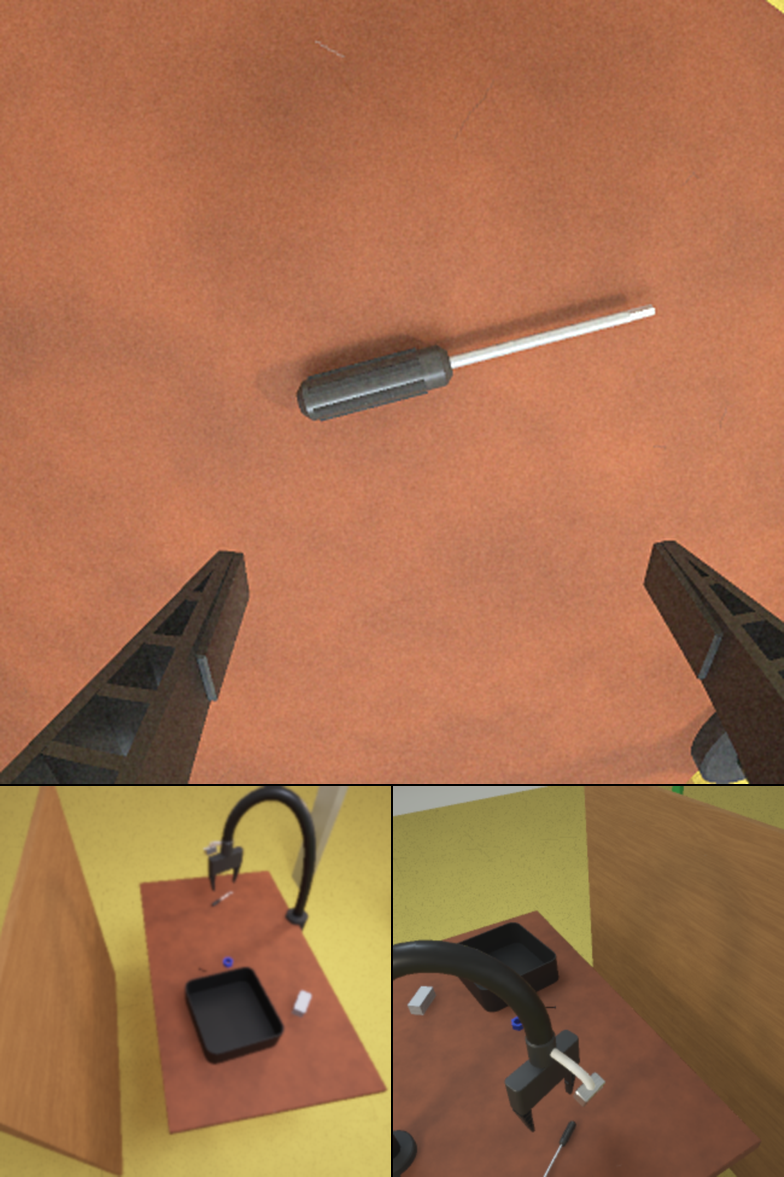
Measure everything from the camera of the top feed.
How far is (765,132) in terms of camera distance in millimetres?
180

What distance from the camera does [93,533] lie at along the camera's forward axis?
0.225m

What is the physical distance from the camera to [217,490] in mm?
219

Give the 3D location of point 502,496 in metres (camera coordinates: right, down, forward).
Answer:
(0.043, 0.041, 0.224)

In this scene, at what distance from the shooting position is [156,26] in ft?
0.535

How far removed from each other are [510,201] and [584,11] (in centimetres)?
7.6

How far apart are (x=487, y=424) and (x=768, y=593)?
0.192 m

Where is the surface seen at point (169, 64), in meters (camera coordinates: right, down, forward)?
(-0.076, -0.111, 0.168)

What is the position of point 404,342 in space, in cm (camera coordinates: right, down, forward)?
(0.4, -1.7, 20.3)

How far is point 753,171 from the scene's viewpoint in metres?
0.184

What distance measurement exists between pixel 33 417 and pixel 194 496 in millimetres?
75

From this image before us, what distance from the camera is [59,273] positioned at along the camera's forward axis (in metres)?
0.190

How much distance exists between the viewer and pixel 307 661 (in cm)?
25.0

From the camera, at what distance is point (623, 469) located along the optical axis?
0.730 ft

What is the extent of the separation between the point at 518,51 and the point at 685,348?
12.6 cm

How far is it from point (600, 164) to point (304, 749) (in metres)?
0.309

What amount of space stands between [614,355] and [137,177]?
0.183 meters

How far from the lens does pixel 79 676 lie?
255mm
